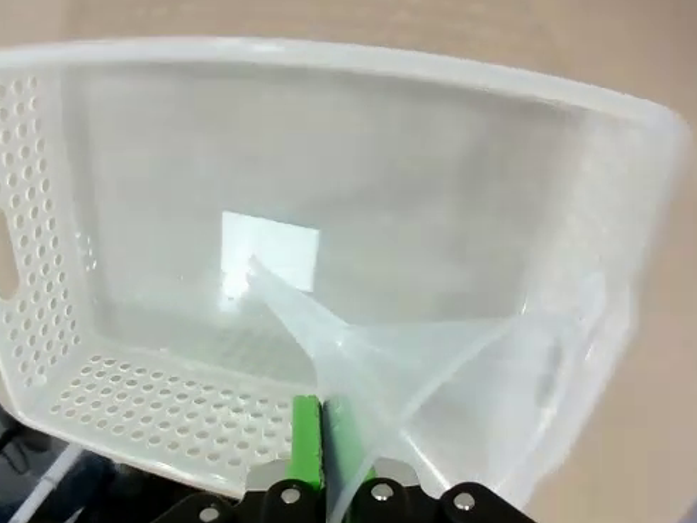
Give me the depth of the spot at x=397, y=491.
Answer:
3.9 inches
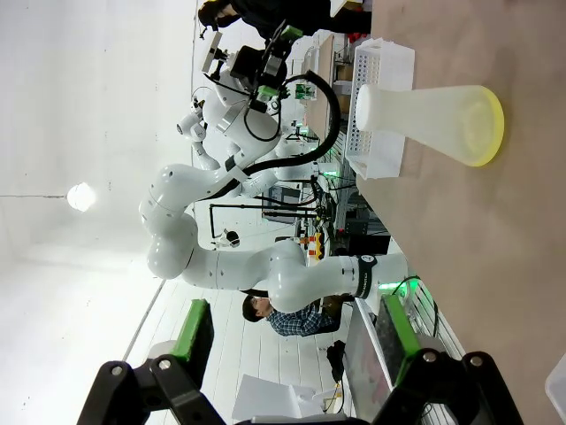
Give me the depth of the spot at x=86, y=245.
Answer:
158.2 inches
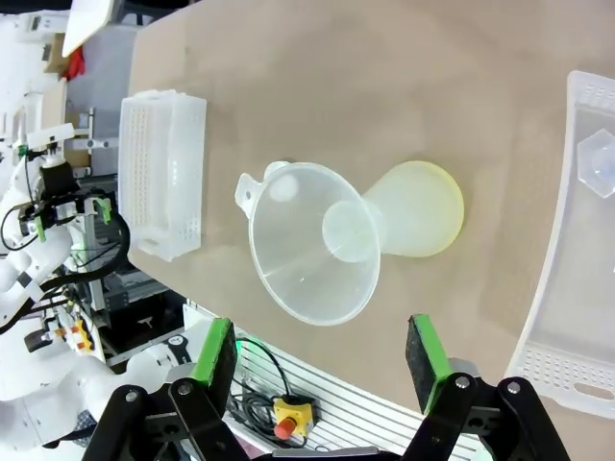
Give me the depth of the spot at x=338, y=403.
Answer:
26.6 inches
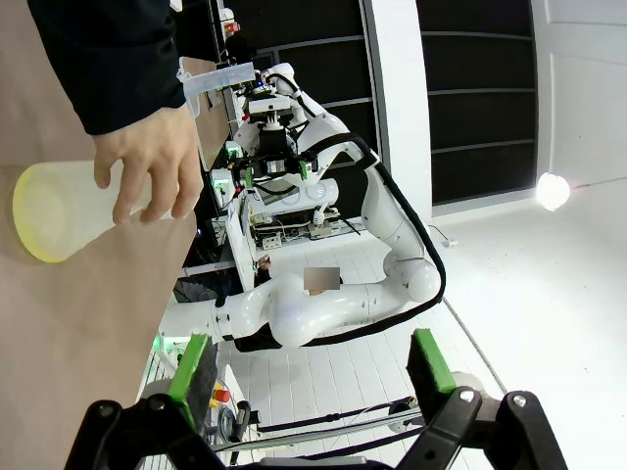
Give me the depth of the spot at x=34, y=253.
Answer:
10.8 inches
